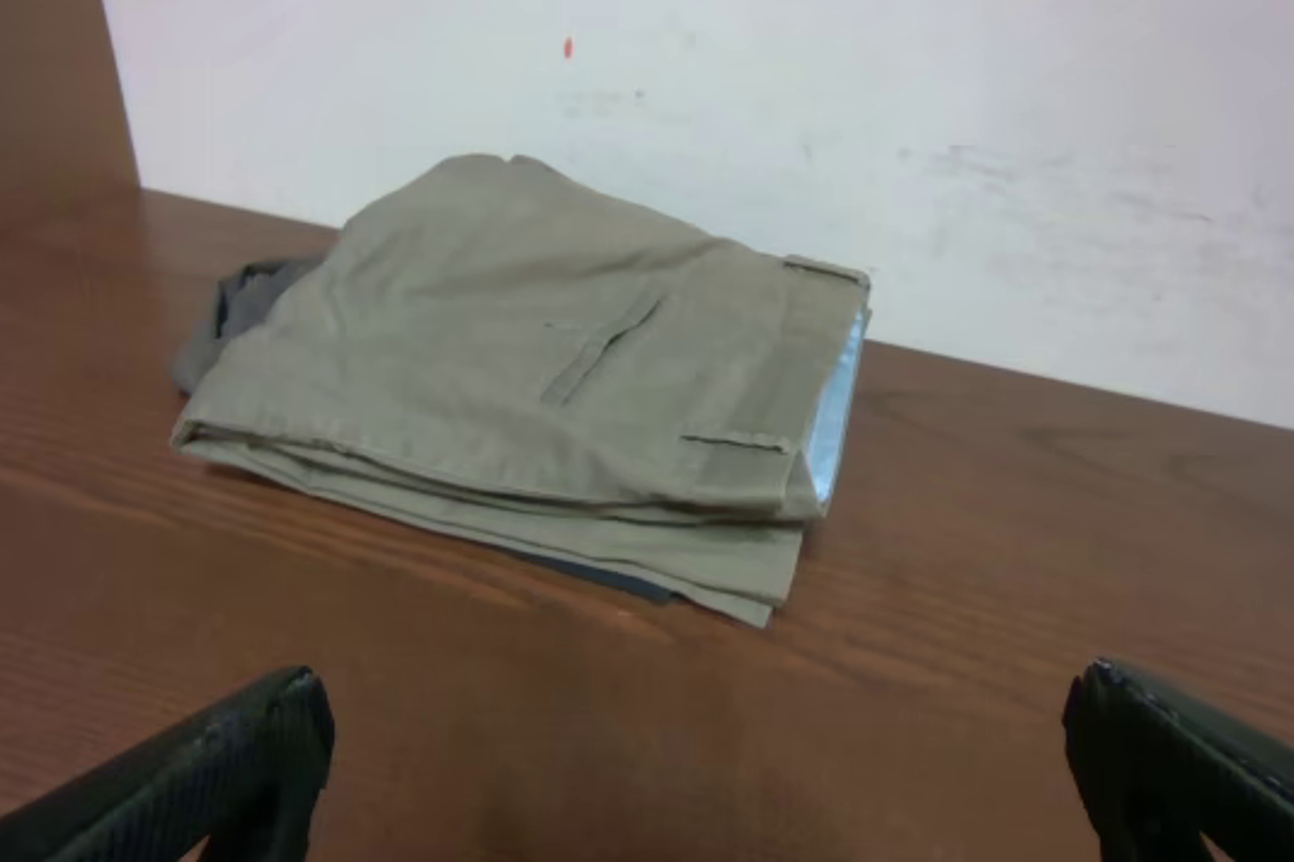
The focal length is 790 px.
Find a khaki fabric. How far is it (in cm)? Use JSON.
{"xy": [531, 376], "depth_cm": 36.4}
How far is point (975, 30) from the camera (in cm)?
49.1
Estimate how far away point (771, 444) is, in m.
0.335
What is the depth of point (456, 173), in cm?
46.6
